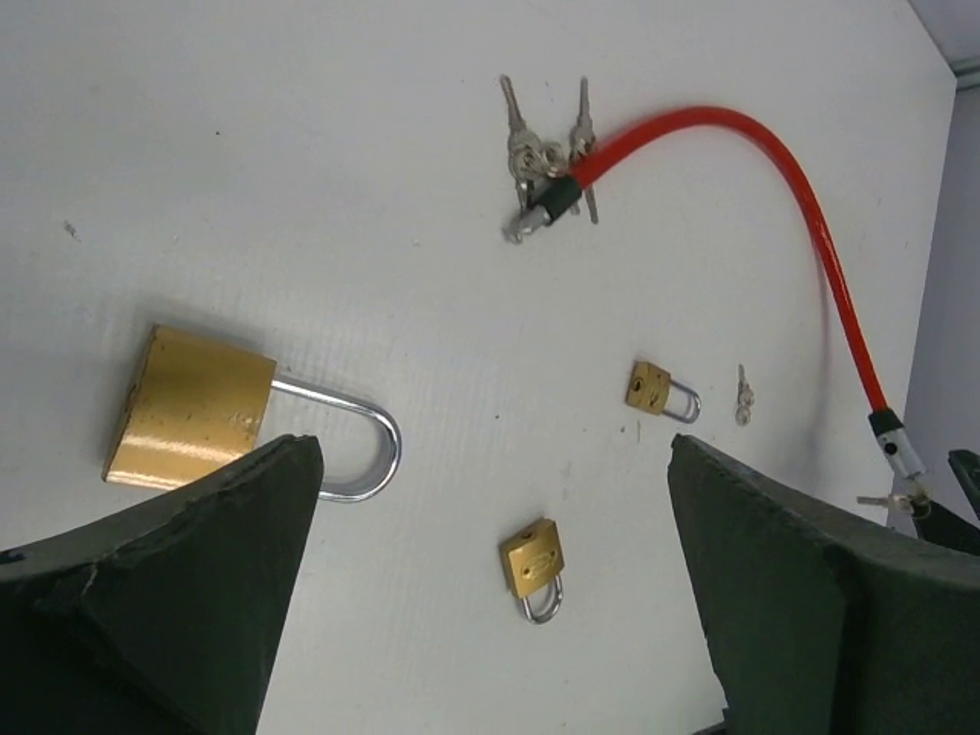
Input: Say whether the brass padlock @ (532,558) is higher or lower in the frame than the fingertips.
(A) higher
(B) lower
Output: B
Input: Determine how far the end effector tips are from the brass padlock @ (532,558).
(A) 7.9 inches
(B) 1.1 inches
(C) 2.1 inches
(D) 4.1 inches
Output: A
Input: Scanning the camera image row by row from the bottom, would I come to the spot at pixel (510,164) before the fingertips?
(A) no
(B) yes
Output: A
